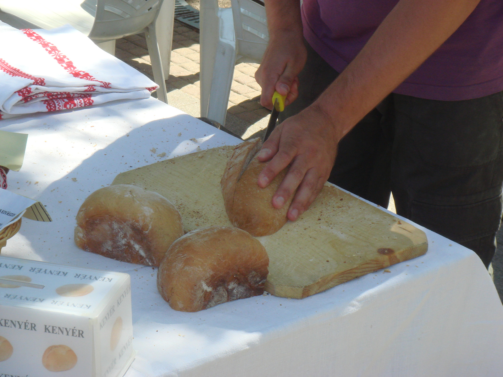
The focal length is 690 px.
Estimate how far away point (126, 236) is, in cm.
94.8
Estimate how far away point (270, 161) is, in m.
1.053
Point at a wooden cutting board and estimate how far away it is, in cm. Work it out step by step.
Location: (301, 241)
Endpoints: (117, 176), (421, 254)
Apparent span = sqrt((421 - 117)**2 + (254 - 176)**2) = 314 px
Physical span ~ 46.5 cm
Distance = focal length * physical span / apparent span = 690 * 46.5 / 314 = 102.2 cm
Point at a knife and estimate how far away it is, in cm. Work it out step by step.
Location: (274, 112)
Endpoints: (264, 140), (280, 94)
Apparent span = sqrt((280 - 264)**2 + (140 - 94)**2) = 49 px
Physical span ~ 8.8 cm
Distance = focal length * physical span / apparent span = 690 * 8.8 / 49 = 123.9 cm
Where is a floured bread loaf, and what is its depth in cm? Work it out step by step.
Location: (212, 269)
Endpoints: (157, 283), (266, 255)
Apparent span = sqrt((266 - 157)**2 + (283 - 255)**2) = 113 px
Physical span ~ 14.5 cm
Distance = focal length * physical span / apparent span = 690 * 14.5 / 113 = 88.5 cm
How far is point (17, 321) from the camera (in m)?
0.723
